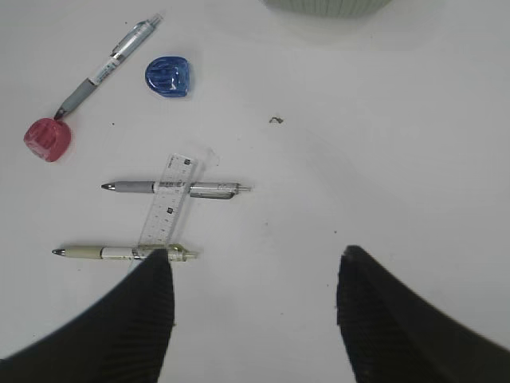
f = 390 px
Is the blue pencil sharpener less than 700 mm away from the gripper tips or not? (yes/no)
=> Yes.
Is the grey pen at [144, 28] less than 200 mm away from the gripper tips or not? (yes/no)
=> No.
Is the ruler less than 400 mm away from the gripper tips or not? (yes/no)
=> Yes.
